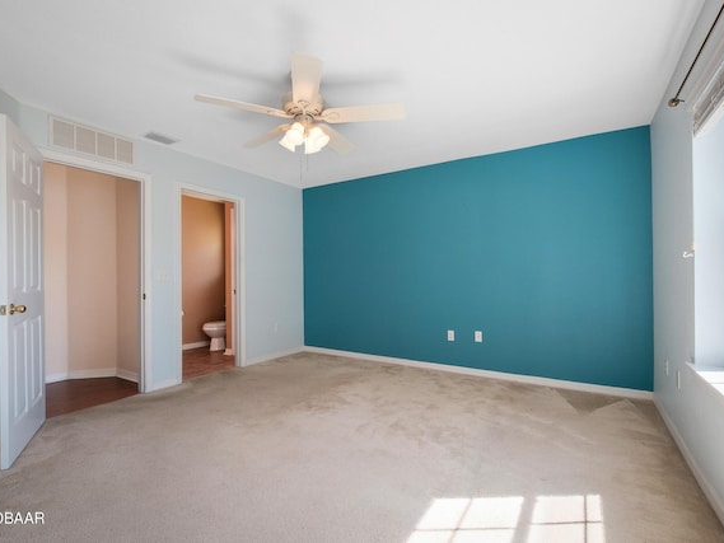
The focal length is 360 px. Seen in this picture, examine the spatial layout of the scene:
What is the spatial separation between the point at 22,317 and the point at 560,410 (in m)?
3.89

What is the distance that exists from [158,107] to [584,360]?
4.25 meters

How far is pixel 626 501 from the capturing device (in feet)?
5.84

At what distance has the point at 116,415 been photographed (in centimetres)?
280

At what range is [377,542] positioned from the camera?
1.50 meters

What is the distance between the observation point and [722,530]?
1.59 meters

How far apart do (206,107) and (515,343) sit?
11.7 feet

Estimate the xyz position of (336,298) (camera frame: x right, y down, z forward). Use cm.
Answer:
(-36, 37, 504)

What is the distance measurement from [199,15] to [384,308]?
3529mm

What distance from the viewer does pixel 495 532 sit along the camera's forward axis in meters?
1.58

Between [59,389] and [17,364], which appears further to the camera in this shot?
[59,389]

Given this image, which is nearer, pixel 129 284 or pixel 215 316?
pixel 129 284

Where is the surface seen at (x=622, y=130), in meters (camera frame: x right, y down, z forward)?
(2.30, -1.25, 3.31)

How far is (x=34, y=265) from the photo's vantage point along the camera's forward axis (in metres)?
2.51

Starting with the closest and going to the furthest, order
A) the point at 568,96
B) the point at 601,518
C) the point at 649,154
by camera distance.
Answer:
the point at 601,518 < the point at 568,96 < the point at 649,154

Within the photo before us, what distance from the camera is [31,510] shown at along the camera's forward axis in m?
1.65

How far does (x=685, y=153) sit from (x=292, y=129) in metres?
2.34

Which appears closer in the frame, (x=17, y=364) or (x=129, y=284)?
(x=17, y=364)

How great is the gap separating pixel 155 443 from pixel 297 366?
2093 millimetres

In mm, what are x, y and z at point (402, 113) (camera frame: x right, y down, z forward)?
(245, -970, 2251)

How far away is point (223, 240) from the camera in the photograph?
20.0ft

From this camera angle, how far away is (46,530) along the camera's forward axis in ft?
4.97

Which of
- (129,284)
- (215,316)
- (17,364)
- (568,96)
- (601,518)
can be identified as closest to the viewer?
(601,518)
